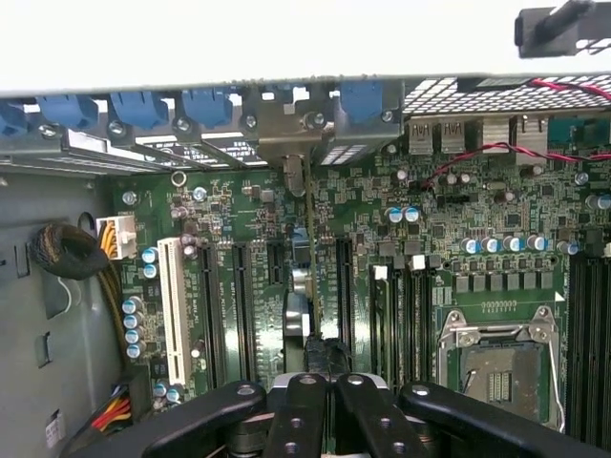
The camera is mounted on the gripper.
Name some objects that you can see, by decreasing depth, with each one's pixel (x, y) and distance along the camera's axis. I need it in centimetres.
1. black memory slot: [588, 395], 23.6 cm
2. black memory slot: [410, 343], 23.1 cm
3. black memory slot: [426, 326], 23.0 cm
4. black memory slot: [243, 299], 22.8 cm
5. black memory slot: [210, 313], 22.8 cm
6. green motherboard: [460, 282], 22.4 cm
7. black memory slot: [275, 250], 22.3 cm
8. black memory slot: [344, 245], 22.3 cm
9. blue capacitor: [133, 304], 22.0 cm
10. blue capacitor: [471, 246], 22.0 cm
11. blue capacitor: [150, 271], 21.9 cm
12. blue capacitor: [150, 255], 21.8 cm
13. white PCI slot: [169, 249], 21.2 cm
14. white power connector: [124, 240], 20.5 cm
15. black cable bundle: [63, 250], 16.6 cm
16. blue plastic latch: [362, 101], 10.2 cm
17. blue plastic latch: [212, 108], 10.1 cm
18. blue plastic latch: [73, 111], 10.1 cm
19. blue plastic latch: [144, 110], 10.0 cm

